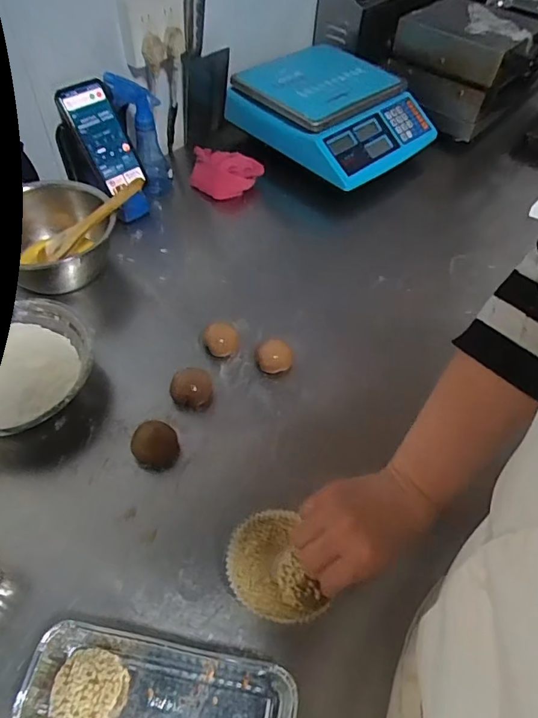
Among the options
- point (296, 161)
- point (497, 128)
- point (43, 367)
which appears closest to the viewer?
point (43, 367)

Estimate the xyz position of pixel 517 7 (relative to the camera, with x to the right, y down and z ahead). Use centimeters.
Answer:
(52.5, -74.2, 99.5)

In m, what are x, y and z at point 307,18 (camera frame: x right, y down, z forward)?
(0.079, -0.707, 0.980)

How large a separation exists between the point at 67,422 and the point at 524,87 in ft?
3.258

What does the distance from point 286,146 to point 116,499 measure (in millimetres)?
639

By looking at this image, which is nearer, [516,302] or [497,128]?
[516,302]

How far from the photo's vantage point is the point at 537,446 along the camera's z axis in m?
0.225

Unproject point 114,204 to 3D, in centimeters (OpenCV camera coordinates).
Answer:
(-20.6, -20.6, 62.9)

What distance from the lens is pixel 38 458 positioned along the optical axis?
51.2 cm

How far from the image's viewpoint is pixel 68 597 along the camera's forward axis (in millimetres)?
432

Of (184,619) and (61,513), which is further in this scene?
(61,513)

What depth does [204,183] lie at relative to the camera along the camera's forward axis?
790mm

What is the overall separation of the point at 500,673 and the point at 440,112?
1009mm

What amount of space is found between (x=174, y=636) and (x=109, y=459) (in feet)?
0.619

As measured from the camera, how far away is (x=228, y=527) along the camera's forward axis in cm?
48.4

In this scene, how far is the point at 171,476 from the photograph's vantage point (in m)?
0.509

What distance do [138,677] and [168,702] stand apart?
0.032 m

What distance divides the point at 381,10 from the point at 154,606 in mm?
1239

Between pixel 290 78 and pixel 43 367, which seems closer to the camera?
pixel 43 367

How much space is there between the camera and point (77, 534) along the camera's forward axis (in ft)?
1.540

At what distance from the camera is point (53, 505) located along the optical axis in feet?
1.604

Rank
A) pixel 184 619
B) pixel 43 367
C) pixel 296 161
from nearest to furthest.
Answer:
1. pixel 184 619
2. pixel 43 367
3. pixel 296 161

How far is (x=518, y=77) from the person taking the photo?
34.42 inches
